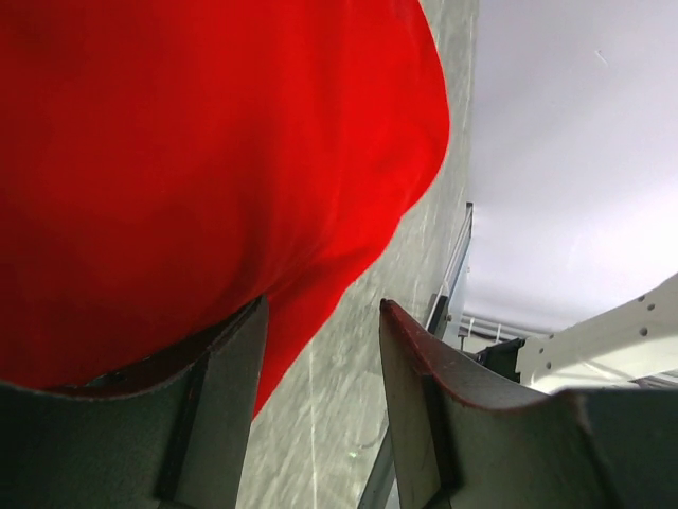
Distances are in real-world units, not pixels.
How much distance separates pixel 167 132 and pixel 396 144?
137 millimetres

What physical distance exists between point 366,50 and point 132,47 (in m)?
0.113

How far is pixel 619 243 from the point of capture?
0.627 meters

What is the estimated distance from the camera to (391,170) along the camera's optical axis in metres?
0.213

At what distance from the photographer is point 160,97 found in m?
0.093

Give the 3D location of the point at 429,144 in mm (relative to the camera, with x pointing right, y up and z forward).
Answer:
(53, 64, 237)

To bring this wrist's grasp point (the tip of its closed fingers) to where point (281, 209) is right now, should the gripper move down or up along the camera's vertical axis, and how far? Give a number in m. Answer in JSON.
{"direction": "up", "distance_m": 0.033}

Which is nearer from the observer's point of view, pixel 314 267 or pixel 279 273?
pixel 279 273

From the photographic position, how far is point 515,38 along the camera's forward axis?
0.492 m

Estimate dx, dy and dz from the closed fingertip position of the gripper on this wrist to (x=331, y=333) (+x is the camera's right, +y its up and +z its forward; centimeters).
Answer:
(0.2, -2.8, 10.2)

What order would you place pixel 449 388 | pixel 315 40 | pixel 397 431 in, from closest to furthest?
pixel 449 388
pixel 397 431
pixel 315 40

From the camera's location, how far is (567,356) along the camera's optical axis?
40.2cm

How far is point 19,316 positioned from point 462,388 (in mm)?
82

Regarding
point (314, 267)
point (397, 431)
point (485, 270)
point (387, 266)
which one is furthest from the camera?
point (485, 270)

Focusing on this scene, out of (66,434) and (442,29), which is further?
(442,29)

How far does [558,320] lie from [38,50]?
0.884 metres

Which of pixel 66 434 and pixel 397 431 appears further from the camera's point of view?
pixel 397 431

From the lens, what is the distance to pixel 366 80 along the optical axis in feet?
0.588

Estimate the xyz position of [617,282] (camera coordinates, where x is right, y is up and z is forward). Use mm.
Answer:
(462, -42, 678)

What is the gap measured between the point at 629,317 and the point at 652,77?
299 millimetres

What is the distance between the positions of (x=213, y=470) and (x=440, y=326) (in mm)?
513

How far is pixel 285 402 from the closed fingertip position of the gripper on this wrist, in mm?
90

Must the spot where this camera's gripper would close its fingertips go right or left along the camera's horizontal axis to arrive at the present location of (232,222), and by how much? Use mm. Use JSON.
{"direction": "left", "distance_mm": 25}

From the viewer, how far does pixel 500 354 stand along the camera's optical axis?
0.503 meters

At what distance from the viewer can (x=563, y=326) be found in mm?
801

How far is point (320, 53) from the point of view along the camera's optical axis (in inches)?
5.57

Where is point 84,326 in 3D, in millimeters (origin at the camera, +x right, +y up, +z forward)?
(-54, -15, 87)
